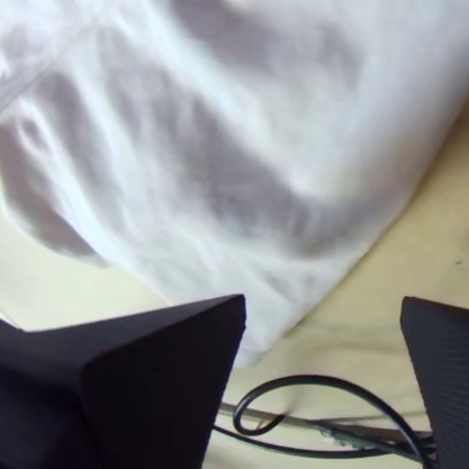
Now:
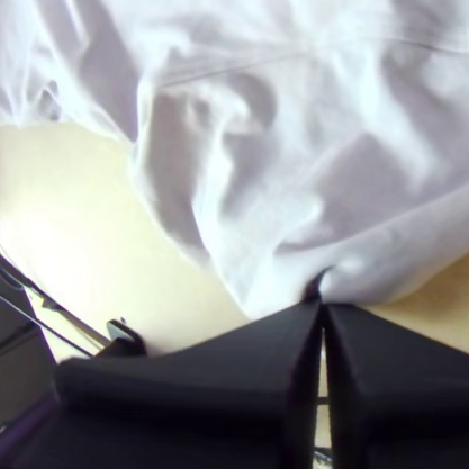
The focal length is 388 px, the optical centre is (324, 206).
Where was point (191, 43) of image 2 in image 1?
[8, 62]
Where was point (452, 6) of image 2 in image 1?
out of view
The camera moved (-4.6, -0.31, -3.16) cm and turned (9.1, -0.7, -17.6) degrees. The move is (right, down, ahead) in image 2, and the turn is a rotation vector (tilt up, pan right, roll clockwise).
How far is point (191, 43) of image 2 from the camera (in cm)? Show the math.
In image 1: (8, 62)
Lens distortion: too large to triangulate
Estimated depth ≈ 15.0 cm
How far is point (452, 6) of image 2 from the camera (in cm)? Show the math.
In image 1: out of view, so can't triangulate
Estimated depth ≈ 11.1 cm
